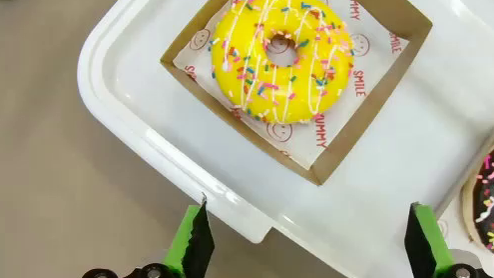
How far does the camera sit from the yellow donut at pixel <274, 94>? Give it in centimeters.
Roughly 21.5 cm.

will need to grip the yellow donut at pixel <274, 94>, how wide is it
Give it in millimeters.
It measures about 88 mm.

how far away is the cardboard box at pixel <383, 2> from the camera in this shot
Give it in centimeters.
Its depth is about 24.9 cm.

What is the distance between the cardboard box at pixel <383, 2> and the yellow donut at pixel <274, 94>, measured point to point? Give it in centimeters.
Estimated: 10.8 cm.

